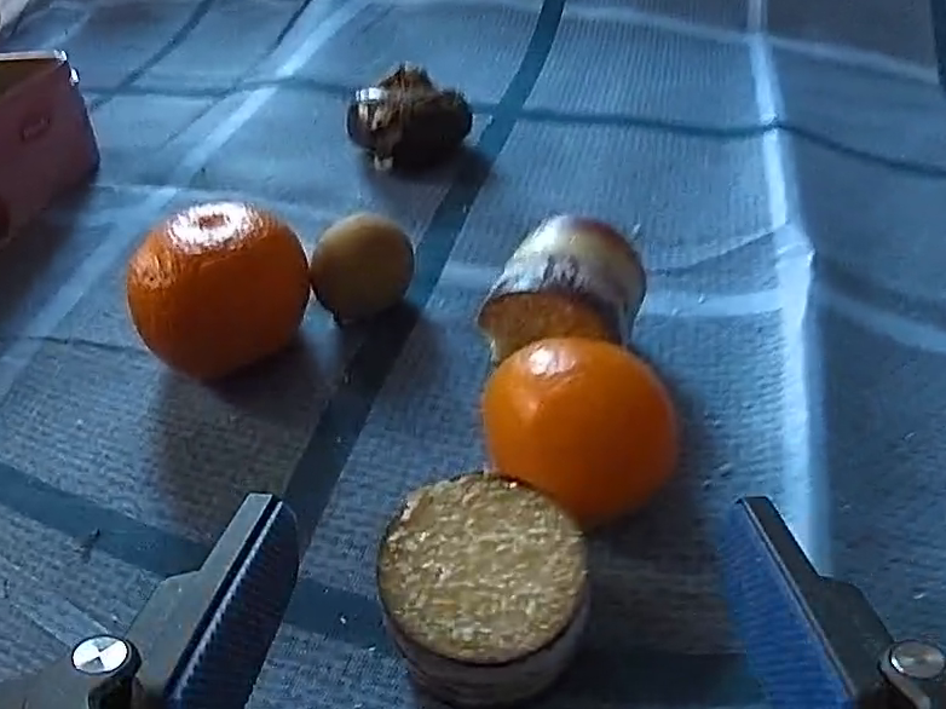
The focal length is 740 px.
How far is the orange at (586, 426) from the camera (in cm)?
14.2
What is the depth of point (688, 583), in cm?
13.2
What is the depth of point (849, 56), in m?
0.328
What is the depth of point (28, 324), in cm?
19.3
